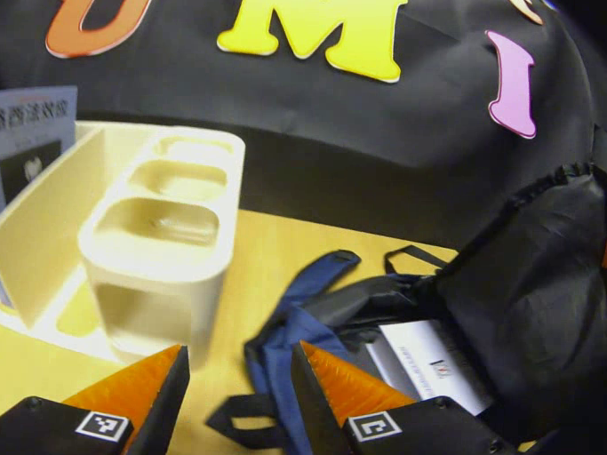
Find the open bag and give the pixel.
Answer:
(479, 311)

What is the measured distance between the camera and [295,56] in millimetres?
405

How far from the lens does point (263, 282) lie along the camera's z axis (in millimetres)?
353

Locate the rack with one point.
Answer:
(97, 240)

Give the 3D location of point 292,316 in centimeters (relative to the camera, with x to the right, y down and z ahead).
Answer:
(-0.8, 9.6, 25.5)

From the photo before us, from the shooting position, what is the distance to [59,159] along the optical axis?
0.685 feet

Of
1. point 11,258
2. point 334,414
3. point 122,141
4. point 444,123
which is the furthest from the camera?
point 444,123

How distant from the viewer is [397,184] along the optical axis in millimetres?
525

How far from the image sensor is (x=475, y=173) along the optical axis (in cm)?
51.0

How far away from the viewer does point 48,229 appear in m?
0.189

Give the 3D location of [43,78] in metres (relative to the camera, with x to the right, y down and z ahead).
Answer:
(-0.512, -0.375, 0.306)

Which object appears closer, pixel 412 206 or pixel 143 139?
pixel 143 139

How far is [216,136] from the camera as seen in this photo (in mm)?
272

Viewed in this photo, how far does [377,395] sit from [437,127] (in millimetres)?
545

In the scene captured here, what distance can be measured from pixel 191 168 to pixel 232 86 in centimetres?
29.2

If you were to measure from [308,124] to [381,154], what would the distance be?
146mm

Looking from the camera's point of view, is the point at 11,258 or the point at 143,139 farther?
the point at 143,139

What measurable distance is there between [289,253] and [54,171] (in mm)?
345

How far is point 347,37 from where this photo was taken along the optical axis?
38.7 cm
